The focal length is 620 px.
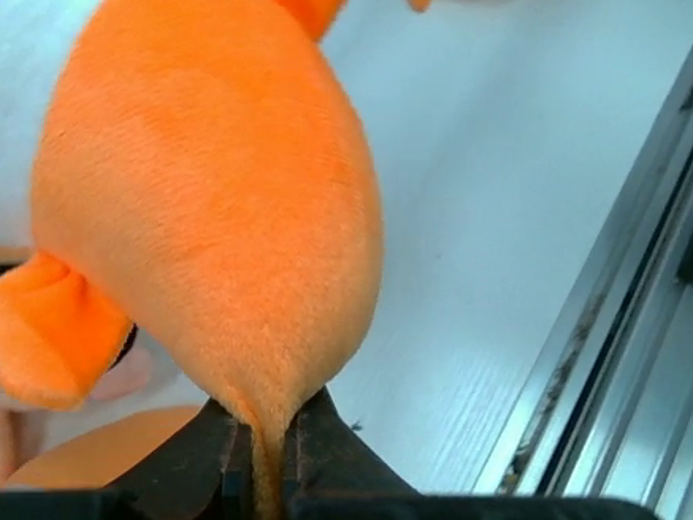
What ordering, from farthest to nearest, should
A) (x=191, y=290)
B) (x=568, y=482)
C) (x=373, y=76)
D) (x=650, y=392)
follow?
(x=373, y=76) > (x=650, y=392) > (x=568, y=482) > (x=191, y=290)

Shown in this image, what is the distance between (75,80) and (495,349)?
0.291 m

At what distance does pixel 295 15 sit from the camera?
5.36 inches

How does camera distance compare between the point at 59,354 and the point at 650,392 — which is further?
the point at 650,392

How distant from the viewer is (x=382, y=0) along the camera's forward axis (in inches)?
17.44

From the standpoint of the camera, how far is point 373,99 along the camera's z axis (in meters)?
0.410

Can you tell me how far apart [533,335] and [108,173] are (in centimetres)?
29.9

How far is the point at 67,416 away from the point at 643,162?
384 millimetres

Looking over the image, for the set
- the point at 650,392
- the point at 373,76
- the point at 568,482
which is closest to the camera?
the point at 568,482

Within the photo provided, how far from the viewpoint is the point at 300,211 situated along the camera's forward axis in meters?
0.112

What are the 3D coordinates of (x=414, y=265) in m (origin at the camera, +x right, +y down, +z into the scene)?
(0.040, 0.004, 0.369)

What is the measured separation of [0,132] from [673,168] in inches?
16.61

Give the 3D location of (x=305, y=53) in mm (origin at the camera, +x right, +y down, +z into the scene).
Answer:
(-8, -41, 126)

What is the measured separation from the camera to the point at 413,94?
16.39 inches

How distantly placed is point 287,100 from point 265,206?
0.072 feet

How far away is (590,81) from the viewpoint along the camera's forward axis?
0.440 m

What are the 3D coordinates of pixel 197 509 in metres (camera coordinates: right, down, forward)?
(-0.016, 0.027, 0.064)

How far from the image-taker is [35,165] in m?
0.116

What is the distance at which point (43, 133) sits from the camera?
0.114 m

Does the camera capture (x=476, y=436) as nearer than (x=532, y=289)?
Yes

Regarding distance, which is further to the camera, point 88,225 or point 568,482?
point 568,482

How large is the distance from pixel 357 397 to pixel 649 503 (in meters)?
0.168

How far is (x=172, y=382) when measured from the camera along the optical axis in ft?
1.059
